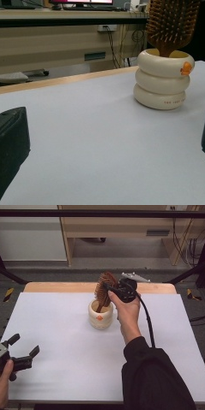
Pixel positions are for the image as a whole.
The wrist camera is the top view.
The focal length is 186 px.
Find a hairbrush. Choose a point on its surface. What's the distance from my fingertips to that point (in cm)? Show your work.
Where the fingertips would meet: pixel (110, 114), depth ≈ 11.4 cm
Hairbrush: pixel (172, 23), depth ≈ 32.0 cm
Forward = object depth − fingertip depth = 32.0 − 11.4 = 20.6 cm
Right of the fingertips ≈ 12.4 cm
Down from the fingertips ≈ -14.5 cm
Distance = √(forward² + right² + down²) = √(20.6² + 12.4² + (-14.5)²) = 28.1 cm
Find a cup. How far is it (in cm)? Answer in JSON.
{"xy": [163, 79], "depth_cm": 32.4}
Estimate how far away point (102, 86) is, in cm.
45.0
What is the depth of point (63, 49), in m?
1.500
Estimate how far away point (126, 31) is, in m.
1.658
